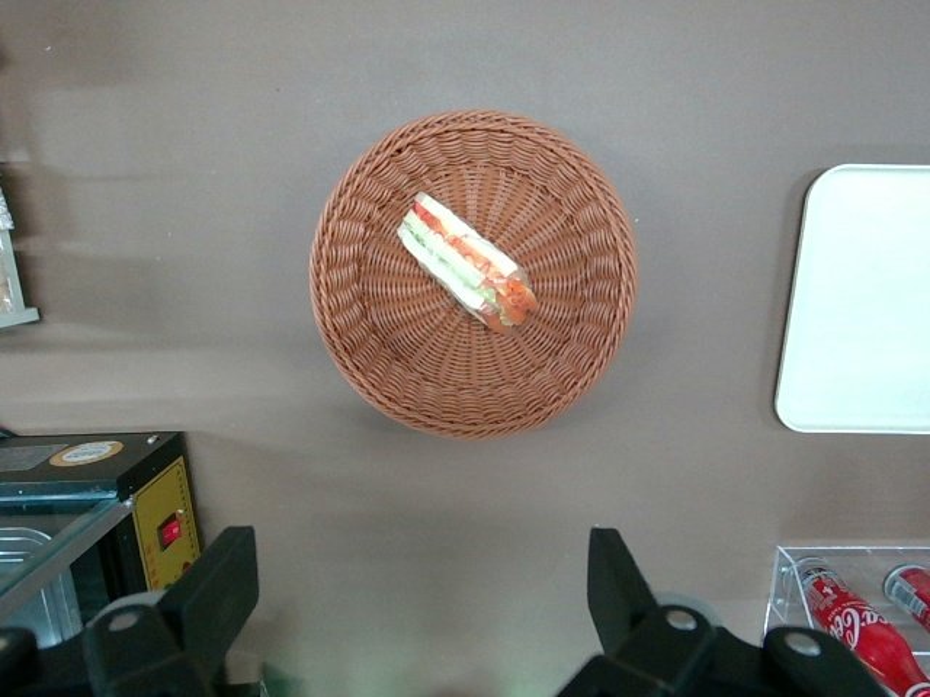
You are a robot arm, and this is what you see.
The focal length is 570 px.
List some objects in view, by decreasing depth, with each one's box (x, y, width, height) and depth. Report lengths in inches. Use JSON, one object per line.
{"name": "clear plastic bin", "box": [764, 546, 166, 125], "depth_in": 24.6}
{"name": "white tray", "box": [776, 164, 154, 270], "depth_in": 22.3}
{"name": "brown wicker basket", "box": [310, 110, 326, 329], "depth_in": 22.1}
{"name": "red soda can", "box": [796, 558, 134, 139], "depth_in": 21.4}
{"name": "black and yellow machine", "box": [0, 431, 201, 215], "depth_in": 18.5}
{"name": "wrapped sandwich", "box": [398, 193, 140, 140], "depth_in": 17.1}

